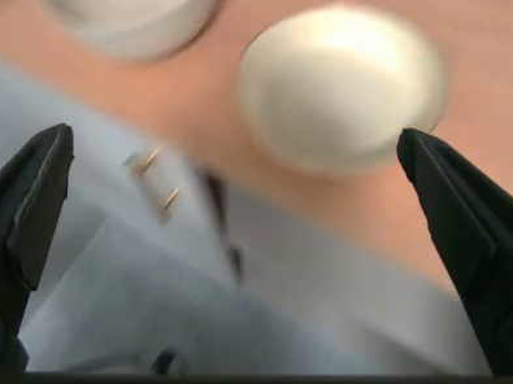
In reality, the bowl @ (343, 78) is 13.8cm wide.
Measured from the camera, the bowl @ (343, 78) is 29.8cm away.
